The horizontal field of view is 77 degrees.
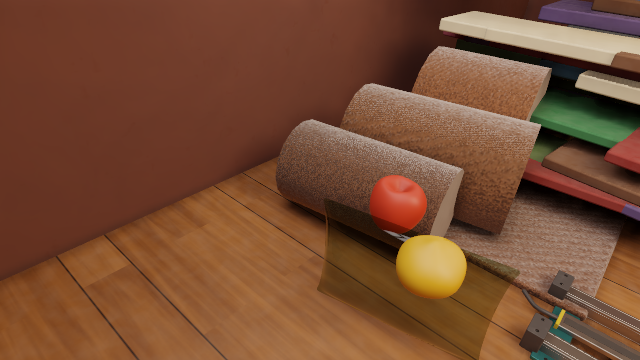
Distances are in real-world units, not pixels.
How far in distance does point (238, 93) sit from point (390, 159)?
1.916 feet

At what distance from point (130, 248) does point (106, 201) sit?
0.153m

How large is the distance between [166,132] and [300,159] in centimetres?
41.5

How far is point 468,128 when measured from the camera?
1.183 metres

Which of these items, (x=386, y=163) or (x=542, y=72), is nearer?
(x=386, y=163)

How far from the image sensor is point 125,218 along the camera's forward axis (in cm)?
123.8

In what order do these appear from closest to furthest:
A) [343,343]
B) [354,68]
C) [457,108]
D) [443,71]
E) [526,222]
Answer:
1. [343,343]
2. [457,108]
3. [526,222]
4. [443,71]
5. [354,68]

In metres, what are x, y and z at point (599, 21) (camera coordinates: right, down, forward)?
(1.059, -0.600, 1.534)

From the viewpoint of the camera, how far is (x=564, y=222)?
134.7 cm

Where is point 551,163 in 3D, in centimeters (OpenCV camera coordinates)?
(76.1, -5.4, 133.1)

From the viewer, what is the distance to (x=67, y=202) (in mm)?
1084

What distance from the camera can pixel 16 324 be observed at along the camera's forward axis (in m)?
0.931

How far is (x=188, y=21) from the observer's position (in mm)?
1138

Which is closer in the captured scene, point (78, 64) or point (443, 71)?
point (78, 64)

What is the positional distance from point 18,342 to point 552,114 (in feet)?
5.535

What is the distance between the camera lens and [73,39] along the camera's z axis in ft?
3.094

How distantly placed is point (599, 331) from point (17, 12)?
1495mm

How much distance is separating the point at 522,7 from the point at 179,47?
2998mm

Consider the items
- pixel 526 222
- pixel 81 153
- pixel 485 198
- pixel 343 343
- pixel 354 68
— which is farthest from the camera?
pixel 354 68

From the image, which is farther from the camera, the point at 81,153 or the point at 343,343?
the point at 81,153

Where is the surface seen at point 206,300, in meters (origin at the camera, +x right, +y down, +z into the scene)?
(-0.286, 0.304, 1.020)

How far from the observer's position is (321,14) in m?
1.526

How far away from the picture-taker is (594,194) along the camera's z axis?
1.237 m
